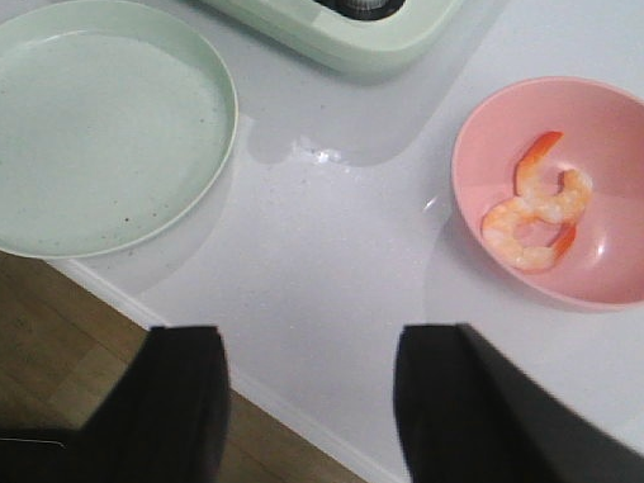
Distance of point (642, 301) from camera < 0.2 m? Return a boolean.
false
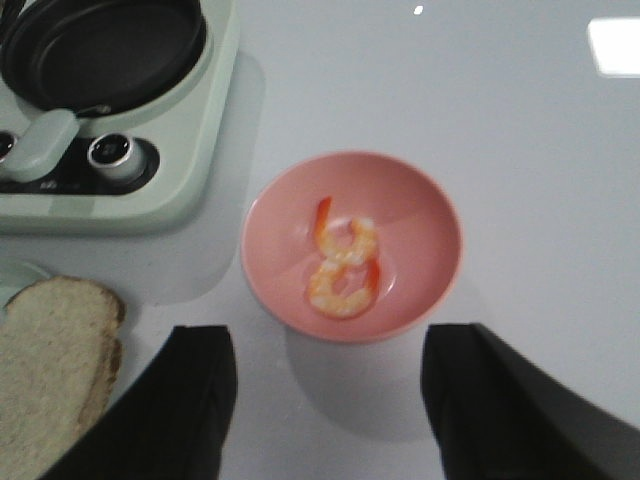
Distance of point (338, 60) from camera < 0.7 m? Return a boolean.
true
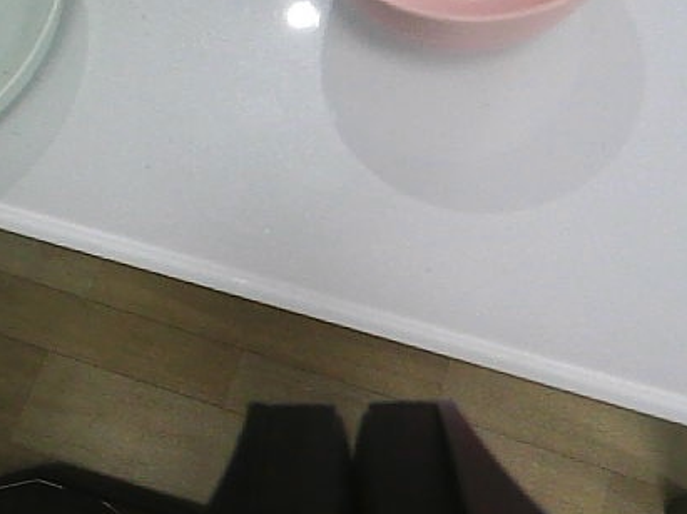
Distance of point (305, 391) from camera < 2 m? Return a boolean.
true
